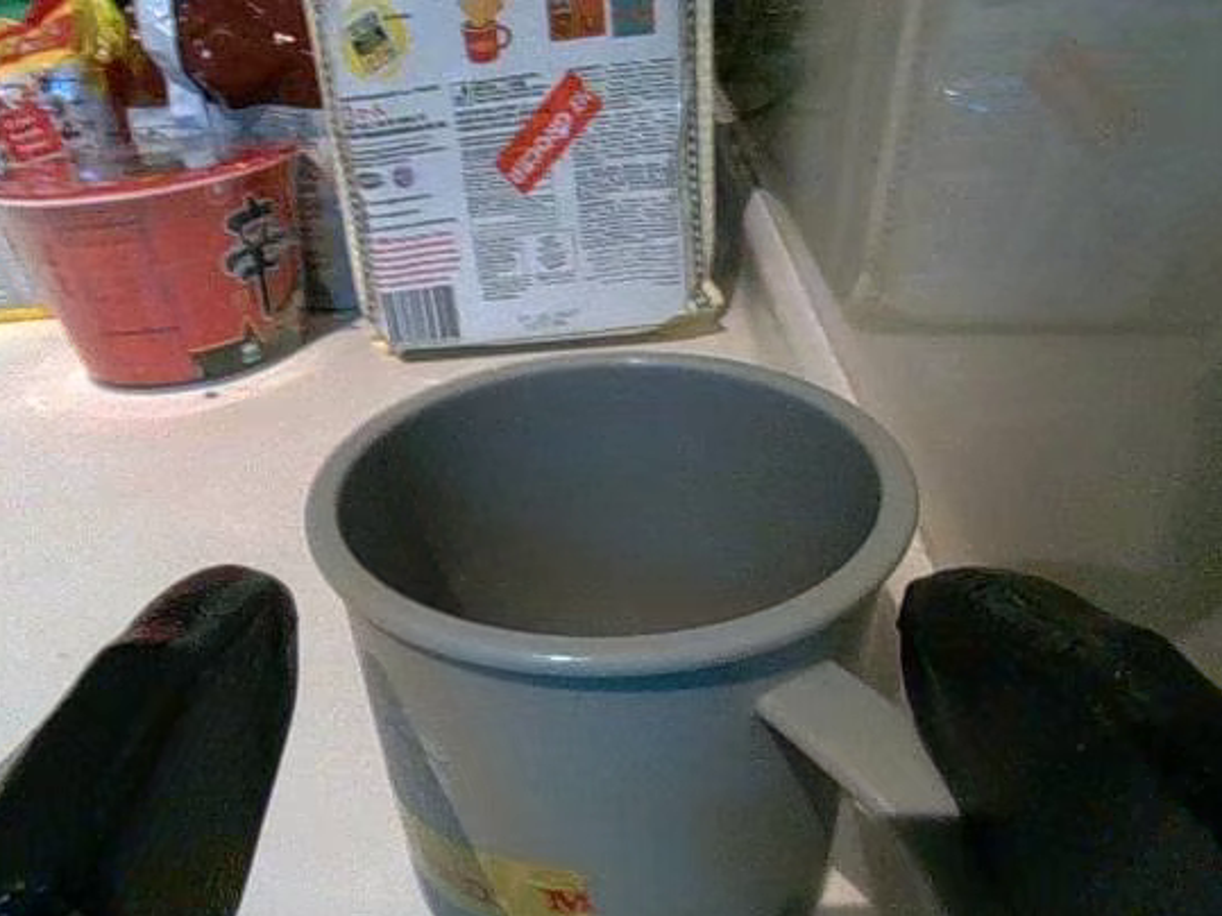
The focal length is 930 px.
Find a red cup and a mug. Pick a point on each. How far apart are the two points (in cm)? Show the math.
Red cup: at (166, 273), depth ≈ 34.6 cm
Mug: at (606, 726), depth ≈ 10.2 cm
Difference across the image ≈ 18.8 cm
Depth difference = 34.6 - 10.2 = 24.4 cm
Total distance = sqrt(difference across the image^2 + depth difference^2) = sqrt(18.8^2 + 24.4^2) = 30.8 cm
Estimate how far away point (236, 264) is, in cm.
35.7
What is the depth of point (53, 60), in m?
0.414
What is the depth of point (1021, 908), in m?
0.080
